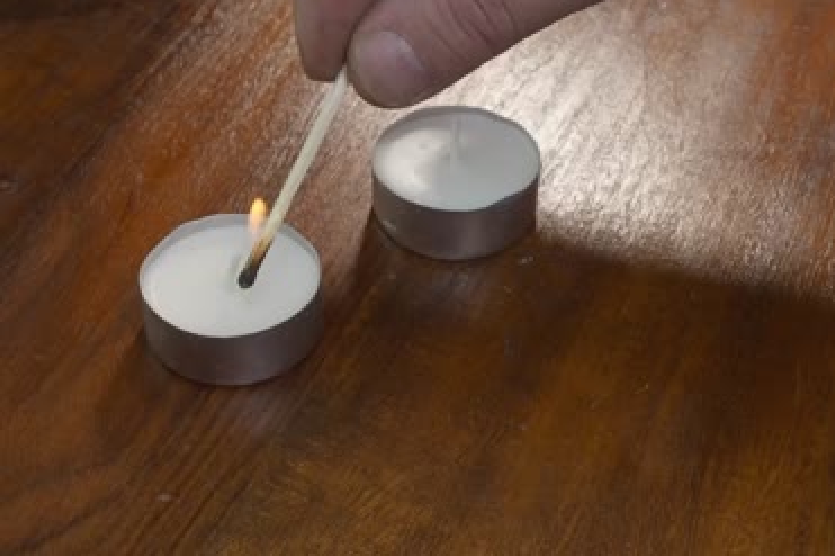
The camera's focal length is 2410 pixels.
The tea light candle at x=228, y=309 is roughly 3.7 centimetres across.
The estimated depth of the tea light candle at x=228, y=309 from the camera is 49.6 centimetres.
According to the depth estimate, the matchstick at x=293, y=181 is 49.4 centimetres from the camera.
